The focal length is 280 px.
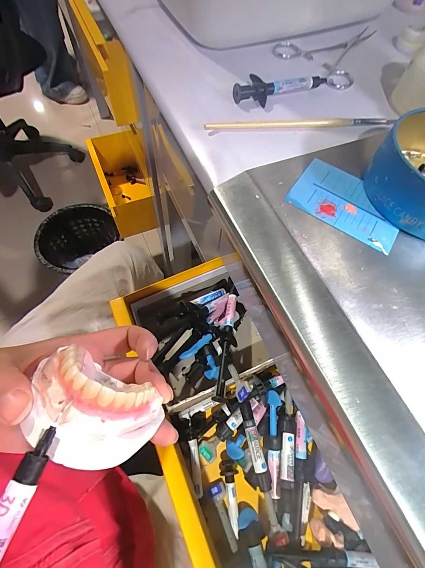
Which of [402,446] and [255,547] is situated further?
[255,547]

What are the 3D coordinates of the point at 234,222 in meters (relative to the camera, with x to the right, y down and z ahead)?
(0.016, -0.046, 0.207)

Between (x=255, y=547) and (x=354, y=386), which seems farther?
(x=255, y=547)

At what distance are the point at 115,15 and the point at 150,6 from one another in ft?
0.363

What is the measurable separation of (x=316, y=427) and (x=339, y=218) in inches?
8.41

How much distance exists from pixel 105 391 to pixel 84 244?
1.019 m

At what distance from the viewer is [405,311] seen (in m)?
0.173

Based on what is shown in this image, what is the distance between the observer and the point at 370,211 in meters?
0.208

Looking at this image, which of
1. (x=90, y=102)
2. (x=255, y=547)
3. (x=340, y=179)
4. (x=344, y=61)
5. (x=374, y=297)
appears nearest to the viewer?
(x=374, y=297)

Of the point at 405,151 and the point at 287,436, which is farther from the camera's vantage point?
the point at 287,436

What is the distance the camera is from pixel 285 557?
0.763 feet

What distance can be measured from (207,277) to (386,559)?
31.3cm

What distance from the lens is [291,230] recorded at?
0.194m

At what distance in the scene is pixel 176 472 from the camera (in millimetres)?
246

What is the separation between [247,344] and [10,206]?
128.3 centimetres

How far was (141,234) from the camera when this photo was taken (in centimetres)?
80.0

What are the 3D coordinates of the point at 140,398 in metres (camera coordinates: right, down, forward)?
(-0.038, 0.060, 0.146)

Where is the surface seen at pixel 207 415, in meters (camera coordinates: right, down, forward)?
(-0.005, 0.149, 0.315)

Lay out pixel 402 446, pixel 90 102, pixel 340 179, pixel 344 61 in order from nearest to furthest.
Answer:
1. pixel 402 446
2. pixel 340 179
3. pixel 344 61
4. pixel 90 102

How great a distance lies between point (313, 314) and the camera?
0.173 meters

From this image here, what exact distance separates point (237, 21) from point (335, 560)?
505 mm

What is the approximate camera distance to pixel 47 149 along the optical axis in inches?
48.64

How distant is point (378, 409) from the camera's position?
0.491 ft
